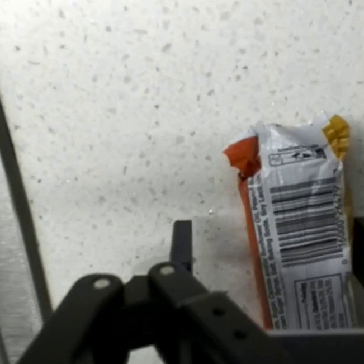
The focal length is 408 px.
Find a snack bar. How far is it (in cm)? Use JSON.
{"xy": [305, 224], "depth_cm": 15.1}
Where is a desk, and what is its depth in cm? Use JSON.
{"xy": [103, 100], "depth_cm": 17.2}
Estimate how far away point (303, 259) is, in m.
0.15
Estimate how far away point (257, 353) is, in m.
0.08
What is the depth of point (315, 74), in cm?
16.0
